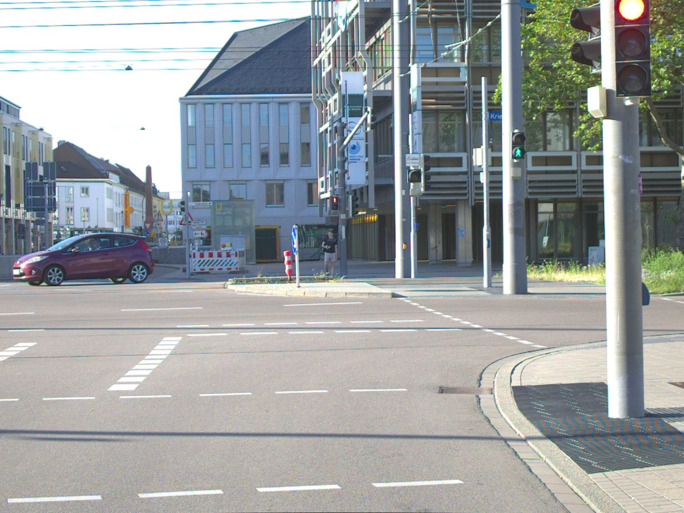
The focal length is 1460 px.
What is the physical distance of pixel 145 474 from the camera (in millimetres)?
9084

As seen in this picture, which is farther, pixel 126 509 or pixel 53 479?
pixel 53 479

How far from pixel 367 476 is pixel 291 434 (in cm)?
197

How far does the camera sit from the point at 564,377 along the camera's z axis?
14724 mm

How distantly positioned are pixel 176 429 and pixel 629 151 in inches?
2262

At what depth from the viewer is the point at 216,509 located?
26.3 feet

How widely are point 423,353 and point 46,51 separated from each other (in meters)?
18.6

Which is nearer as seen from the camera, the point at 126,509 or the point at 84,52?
the point at 126,509

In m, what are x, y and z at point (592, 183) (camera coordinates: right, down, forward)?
(11.35, -3.27, 66.33)

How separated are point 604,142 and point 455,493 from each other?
6637 cm

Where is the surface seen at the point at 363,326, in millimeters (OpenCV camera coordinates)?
(317, 1046, 22084)

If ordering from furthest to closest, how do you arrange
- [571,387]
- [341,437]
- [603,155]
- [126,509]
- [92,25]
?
[603,155] → [92,25] → [571,387] → [341,437] → [126,509]

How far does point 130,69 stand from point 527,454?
28.3 m

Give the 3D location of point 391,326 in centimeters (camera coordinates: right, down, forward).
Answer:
(74, 104, 2205)

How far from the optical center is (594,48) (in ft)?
198

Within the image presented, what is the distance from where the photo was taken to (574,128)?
67680 mm

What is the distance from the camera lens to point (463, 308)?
2559 centimetres

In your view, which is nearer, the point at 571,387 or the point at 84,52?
the point at 571,387

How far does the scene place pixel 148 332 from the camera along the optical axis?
21272 mm

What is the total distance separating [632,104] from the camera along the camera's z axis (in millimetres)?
62572

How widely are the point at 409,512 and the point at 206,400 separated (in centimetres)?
527

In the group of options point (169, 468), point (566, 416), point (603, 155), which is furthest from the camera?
point (603, 155)

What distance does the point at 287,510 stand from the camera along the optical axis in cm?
794
